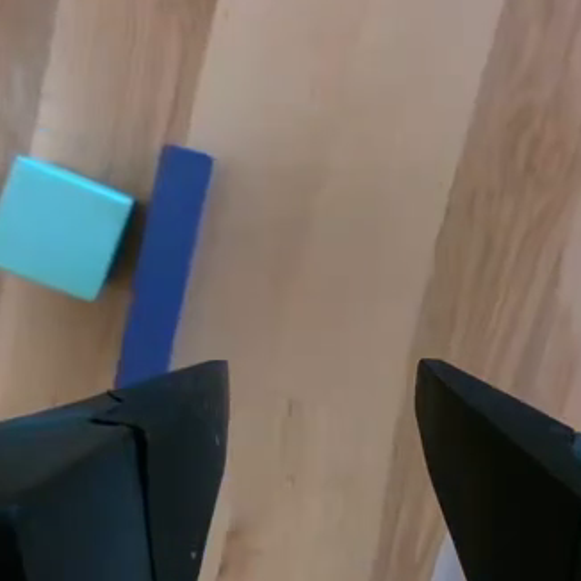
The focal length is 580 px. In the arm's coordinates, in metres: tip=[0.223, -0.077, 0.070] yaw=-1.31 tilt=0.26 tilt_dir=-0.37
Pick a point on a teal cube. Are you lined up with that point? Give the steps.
Teal cube: at (59, 220)
Where the gripper would land: (261, 312)
Offset right in the image ~ -0.057 m
Offset up in the image ~ 0.032 m
Image right, in the arm's axes = (cos(yaw), sin(yaw)) = (cos(-1.31), sin(-1.31)) = (0.258, -0.966)
Image up, in the arm's axes = (-sin(yaw), cos(yaw)) = (0.966, 0.258)
Move = offset right * image right + offset up * image up = -0.057 * (0.258, -0.966) + 0.032 * (0.966, 0.258) = (0.016, 0.063) m
New position = tip + move = (0.223, -0.077) + (0.016, 0.063) = (0.239, -0.014) m
Length of the move = sqrt(0.016**2 + 0.063**2) = 0.065 m
Lined up (within 0.02 m)? 0.065 >= 0.02, so no
